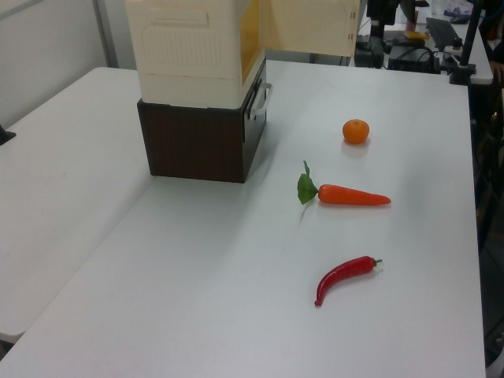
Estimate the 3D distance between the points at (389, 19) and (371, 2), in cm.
13.1
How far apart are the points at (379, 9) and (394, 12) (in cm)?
10.9
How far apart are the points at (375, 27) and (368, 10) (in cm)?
4.2
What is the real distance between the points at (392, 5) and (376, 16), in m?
0.119
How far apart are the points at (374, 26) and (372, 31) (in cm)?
1.3
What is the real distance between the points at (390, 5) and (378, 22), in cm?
9.5
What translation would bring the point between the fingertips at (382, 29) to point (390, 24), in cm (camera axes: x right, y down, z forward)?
2.6, -2.2, 2.7
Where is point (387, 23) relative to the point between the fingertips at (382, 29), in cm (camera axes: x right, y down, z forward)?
2.1, -2.5, 2.9
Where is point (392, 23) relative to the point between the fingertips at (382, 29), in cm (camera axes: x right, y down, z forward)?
3.0, -2.2, 2.3
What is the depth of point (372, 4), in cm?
101.6
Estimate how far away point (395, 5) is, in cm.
110.4
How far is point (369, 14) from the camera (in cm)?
102.8
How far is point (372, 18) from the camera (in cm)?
103.8
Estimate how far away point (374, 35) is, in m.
1.070
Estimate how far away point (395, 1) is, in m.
1.089
